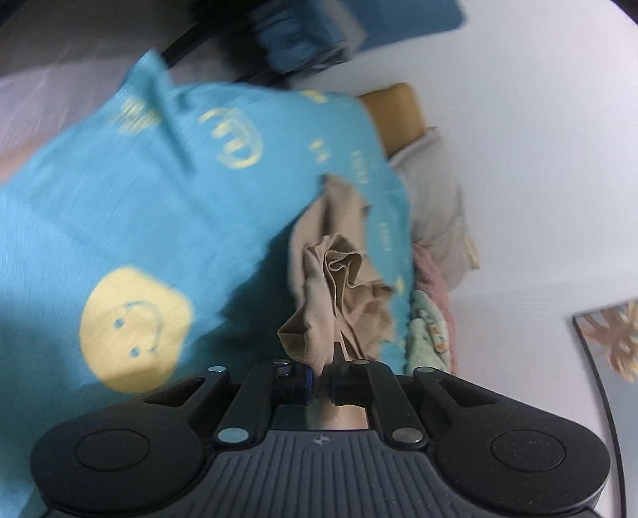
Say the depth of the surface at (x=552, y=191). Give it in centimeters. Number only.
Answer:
101.5
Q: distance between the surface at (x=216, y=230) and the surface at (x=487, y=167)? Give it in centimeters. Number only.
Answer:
125.5
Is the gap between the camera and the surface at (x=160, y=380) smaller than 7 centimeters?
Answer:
No
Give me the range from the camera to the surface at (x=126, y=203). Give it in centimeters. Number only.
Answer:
14.1
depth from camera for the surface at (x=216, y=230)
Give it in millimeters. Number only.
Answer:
203
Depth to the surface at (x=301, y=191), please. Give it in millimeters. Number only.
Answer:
347
